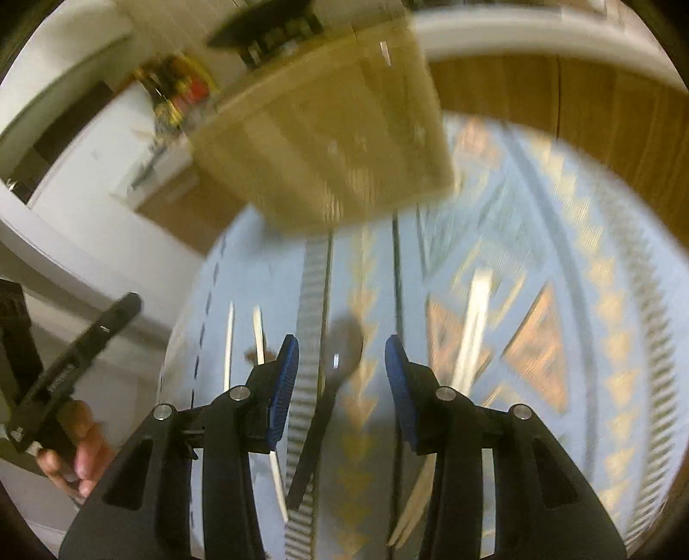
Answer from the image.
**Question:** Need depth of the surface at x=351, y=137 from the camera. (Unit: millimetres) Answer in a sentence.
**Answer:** Along the camera's viewing axis, the surface at x=351, y=137 is 157 mm out.

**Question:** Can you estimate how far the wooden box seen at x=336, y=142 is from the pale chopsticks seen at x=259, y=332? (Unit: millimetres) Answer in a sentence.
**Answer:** The vector from the pale chopsticks seen at x=259, y=332 to the wooden box seen at x=336, y=142 has a length of 181 mm.

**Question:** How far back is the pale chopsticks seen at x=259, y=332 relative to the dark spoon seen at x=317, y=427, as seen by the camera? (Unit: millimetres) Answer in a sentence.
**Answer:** From the camera, the pale chopsticks seen at x=259, y=332 are more distant than the dark spoon seen at x=317, y=427 by 65 mm.

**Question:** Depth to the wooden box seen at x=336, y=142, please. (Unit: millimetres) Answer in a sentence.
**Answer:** Relative to the camera, the wooden box seen at x=336, y=142 sits at a depth of 161 mm.

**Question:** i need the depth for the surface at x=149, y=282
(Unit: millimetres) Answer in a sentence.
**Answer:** The scene depth at the surface at x=149, y=282 is 606 mm.

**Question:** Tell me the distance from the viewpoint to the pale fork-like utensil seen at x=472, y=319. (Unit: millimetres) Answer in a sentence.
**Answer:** The z-distance from the camera to the pale fork-like utensil seen at x=472, y=319 is 163 mm.

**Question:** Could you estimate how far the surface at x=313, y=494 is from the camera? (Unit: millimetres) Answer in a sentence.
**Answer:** The distance from the camera to the surface at x=313, y=494 is 153 mm.

